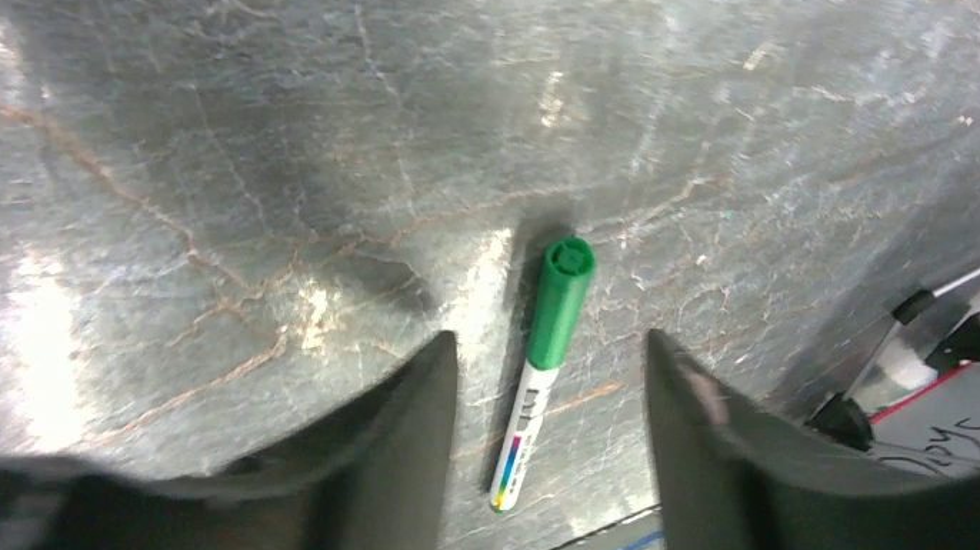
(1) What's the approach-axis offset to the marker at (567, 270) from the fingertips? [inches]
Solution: Only counting the approach direction, the marker at (567, 270) is forward of the fingertip plane by 0.6 inches.
